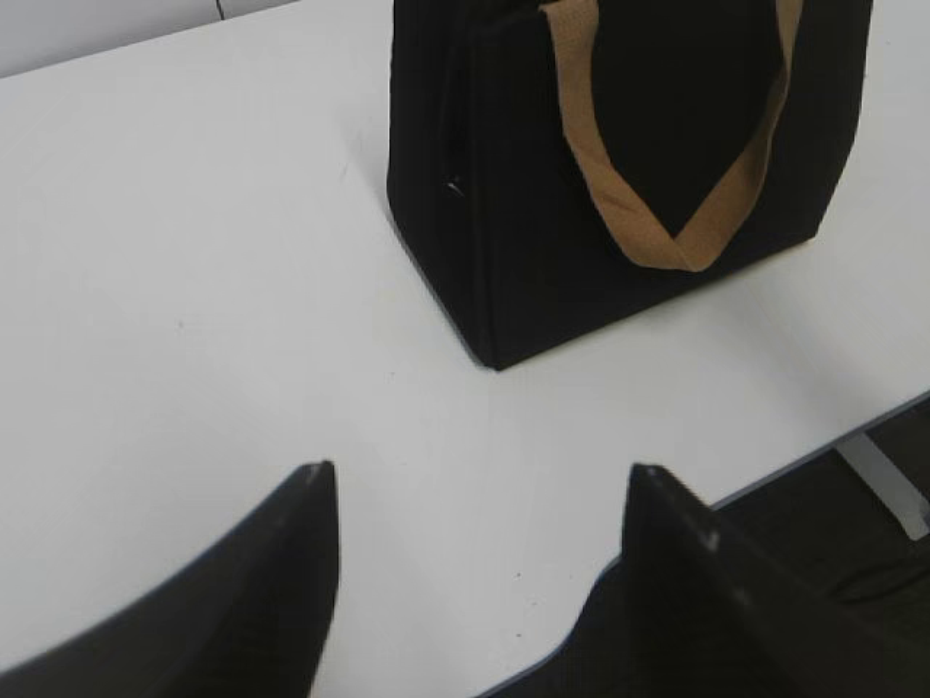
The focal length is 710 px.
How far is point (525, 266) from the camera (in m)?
0.386
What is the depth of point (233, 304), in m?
0.476
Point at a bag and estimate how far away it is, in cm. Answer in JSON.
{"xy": [599, 159], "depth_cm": 35.5}
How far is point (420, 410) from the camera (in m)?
0.422
